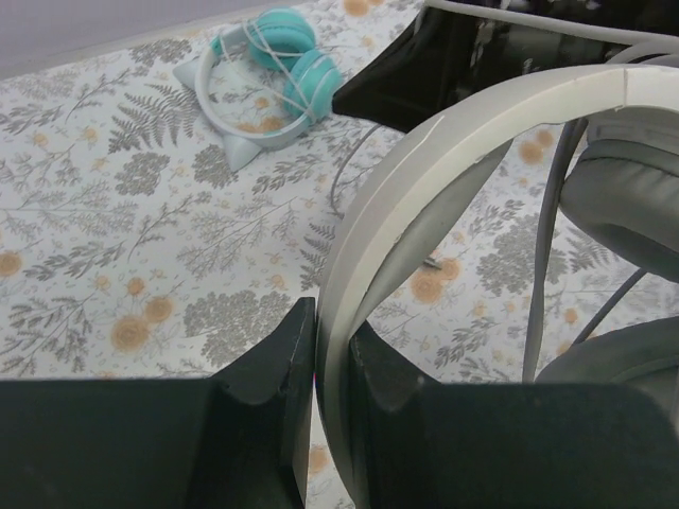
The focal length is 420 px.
Which direction, right or left, would the teal headphones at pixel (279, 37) need to go to end up on the other side of the padded ear cup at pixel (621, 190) as seen by the camera? Right
Suppose a depth sensor read the teal headphones as exactly as far away as the padded ear cup, and the reading for the padded ear cup was accurate. Was the reading for the teal headphones too high or too low? Too low
After rotating the image 360 degrees, does the teal headphones appear to the left of the padded ear cup? Yes
